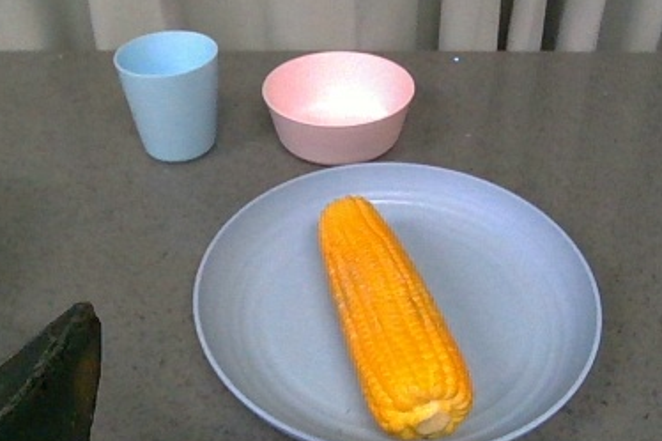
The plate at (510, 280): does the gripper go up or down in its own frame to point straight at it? down
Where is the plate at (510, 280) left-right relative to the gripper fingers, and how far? right 10.1 cm
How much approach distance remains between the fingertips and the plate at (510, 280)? 26.1 cm
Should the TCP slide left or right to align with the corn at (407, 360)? right
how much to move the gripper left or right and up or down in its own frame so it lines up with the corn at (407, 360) right 2.8 cm, down 18.1 cm
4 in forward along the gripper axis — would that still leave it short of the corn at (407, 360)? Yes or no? yes
